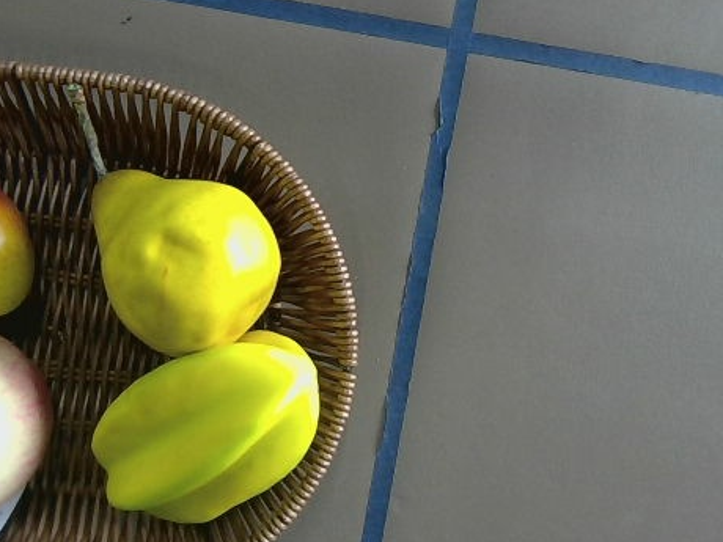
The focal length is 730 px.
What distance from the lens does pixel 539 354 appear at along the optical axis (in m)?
0.358

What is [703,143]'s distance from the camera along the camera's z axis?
1.144 feet

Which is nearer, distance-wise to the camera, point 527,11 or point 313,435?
point 313,435

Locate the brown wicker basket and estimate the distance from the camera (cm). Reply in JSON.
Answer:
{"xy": [326, 294], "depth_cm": 31.7}

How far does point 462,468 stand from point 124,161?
8.63 inches

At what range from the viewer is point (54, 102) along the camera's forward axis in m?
0.312

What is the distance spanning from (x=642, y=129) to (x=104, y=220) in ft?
0.821

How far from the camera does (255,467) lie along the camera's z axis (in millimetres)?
290

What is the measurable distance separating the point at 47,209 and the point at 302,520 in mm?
193

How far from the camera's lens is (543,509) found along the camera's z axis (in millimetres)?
364

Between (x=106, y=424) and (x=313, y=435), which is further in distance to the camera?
(x=313, y=435)

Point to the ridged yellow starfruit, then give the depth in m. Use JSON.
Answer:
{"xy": [206, 424], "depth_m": 0.281}

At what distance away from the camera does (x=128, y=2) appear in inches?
13.52

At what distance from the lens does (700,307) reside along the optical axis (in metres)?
0.356

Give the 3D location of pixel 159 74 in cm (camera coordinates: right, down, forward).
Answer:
(-9.6, -9.4, 34.5)

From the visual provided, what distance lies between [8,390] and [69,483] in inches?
2.82

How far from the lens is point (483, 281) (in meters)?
0.355

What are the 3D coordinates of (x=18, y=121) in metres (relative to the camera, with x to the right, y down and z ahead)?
(-0.153, -0.067, 0.323)

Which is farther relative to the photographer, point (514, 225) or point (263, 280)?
point (514, 225)
